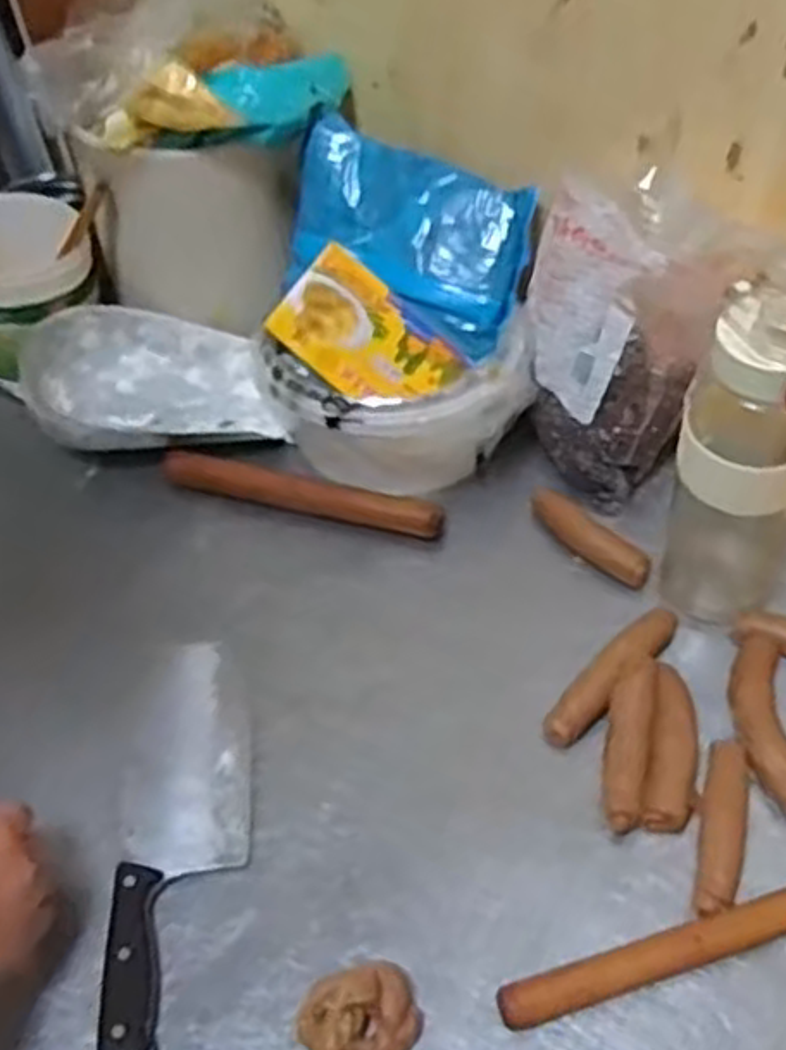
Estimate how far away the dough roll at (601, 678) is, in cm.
76.2
